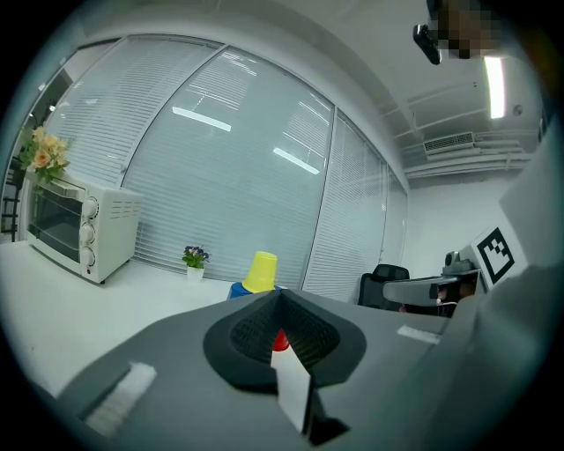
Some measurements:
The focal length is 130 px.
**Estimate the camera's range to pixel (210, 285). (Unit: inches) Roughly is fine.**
I'd say 19 in.

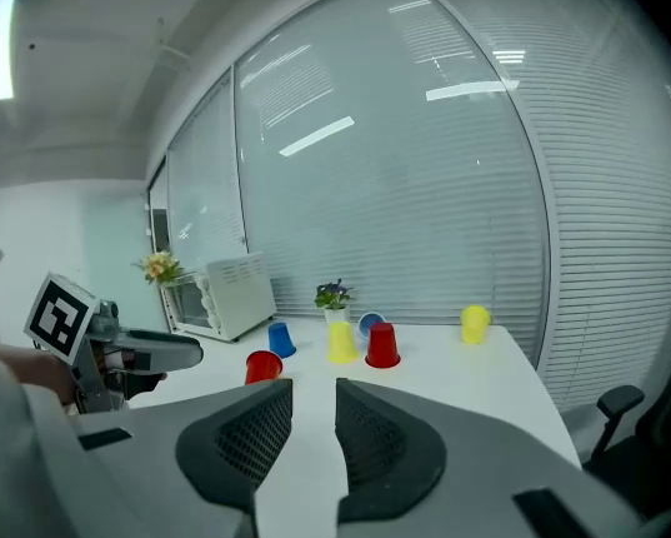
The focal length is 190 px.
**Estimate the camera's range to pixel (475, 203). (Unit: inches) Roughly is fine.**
I'd say 17 in.

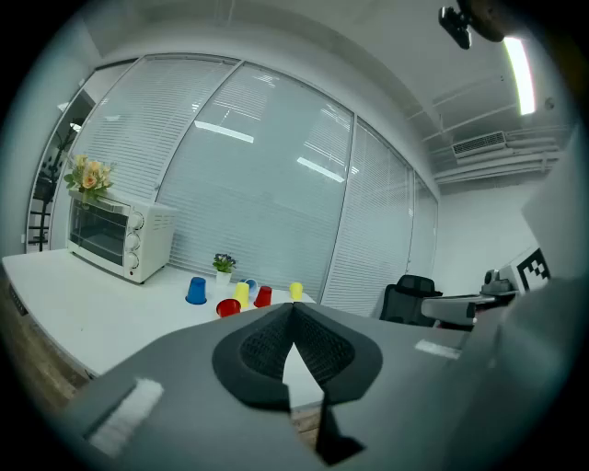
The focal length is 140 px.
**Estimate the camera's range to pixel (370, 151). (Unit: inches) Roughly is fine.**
I'd say 42 in.

